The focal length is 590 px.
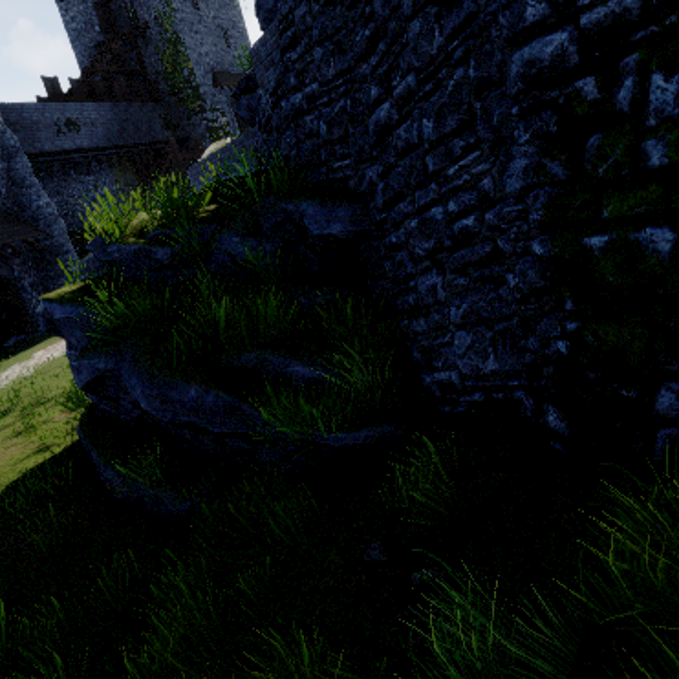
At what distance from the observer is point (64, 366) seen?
59.2 ft

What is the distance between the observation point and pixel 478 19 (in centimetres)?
480

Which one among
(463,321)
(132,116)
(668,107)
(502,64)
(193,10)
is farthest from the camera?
(193,10)

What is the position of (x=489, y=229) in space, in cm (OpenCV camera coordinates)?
(132, -97, 510)

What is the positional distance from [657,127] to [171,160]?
1440 inches

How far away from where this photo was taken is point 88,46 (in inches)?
1728

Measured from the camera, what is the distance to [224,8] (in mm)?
45958

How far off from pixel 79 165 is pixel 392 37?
3246cm

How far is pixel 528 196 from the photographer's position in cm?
456

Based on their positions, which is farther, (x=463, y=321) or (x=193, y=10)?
(x=193, y=10)

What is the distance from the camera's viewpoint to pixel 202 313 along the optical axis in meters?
7.15

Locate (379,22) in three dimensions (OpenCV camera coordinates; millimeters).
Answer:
(446, -3436, 6276)

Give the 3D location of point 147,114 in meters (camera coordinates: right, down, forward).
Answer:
(-12.89, -15.25, 39.47)

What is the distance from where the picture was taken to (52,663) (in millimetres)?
5787

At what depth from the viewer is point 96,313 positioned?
28.2 feet

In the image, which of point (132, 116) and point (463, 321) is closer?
point (463, 321)

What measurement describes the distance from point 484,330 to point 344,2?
4.54 metres

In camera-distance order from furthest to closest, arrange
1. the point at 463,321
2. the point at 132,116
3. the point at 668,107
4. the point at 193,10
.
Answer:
the point at 193,10 > the point at 132,116 > the point at 463,321 > the point at 668,107

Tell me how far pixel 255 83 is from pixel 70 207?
896 inches

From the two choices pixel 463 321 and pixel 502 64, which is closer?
pixel 502 64

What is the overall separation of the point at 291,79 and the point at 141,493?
6.45m

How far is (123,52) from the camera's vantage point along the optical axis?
133 feet

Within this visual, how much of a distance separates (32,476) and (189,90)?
1499 inches
